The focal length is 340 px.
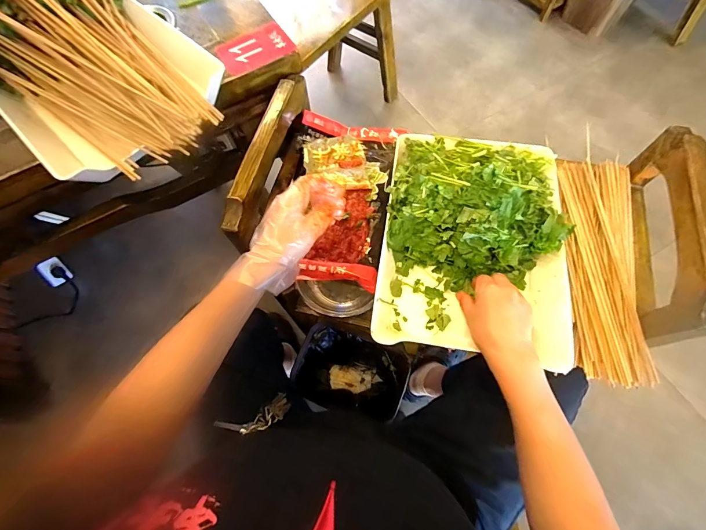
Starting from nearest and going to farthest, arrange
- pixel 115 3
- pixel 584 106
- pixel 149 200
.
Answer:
1. pixel 115 3
2. pixel 149 200
3. pixel 584 106

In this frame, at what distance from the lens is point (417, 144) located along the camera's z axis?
52.3cm

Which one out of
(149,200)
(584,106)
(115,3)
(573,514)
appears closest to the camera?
(573,514)

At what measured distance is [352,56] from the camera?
1.507 meters

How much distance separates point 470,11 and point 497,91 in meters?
0.570

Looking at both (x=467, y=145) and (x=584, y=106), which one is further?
(x=584, y=106)

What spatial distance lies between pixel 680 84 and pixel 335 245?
163.0 cm

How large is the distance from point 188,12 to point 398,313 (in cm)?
61.5

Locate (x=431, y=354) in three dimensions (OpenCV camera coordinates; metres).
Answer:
(0.209, 0.237, 0.896)

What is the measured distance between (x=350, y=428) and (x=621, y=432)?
0.893m

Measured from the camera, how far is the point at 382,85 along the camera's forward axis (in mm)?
1449

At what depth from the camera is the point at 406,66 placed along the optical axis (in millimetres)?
1481

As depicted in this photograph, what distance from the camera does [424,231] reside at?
475mm

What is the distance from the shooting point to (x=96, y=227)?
65.3cm

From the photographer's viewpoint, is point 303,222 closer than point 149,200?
Yes

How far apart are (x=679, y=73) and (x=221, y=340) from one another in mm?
1884

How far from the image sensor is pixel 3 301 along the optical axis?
143.0cm

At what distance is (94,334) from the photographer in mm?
1272

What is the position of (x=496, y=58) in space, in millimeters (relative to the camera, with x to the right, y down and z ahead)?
(635, -914, 1488)

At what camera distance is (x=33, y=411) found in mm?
1293

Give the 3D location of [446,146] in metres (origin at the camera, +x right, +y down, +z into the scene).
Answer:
(0.147, -0.186, 0.529)

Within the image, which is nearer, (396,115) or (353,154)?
(353,154)

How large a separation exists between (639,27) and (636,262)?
1643mm
